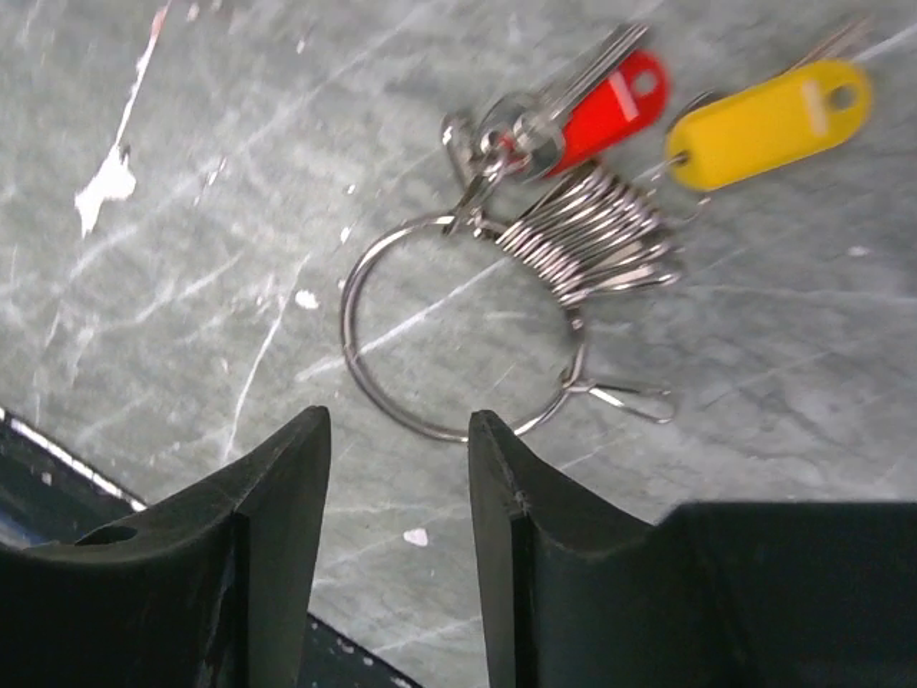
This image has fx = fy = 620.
Someone behind the camera has a finger on the yellow tag at (794, 115). Should I tell them to slide it right or left to reach the red tag at (621, 108)?
Answer: Left
Sweeping the gripper from the image's right edge toward its left edge, which object does it meet first, the red tag at (621, 108) or the yellow tag at (794, 115)?
Answer: The yellow tag
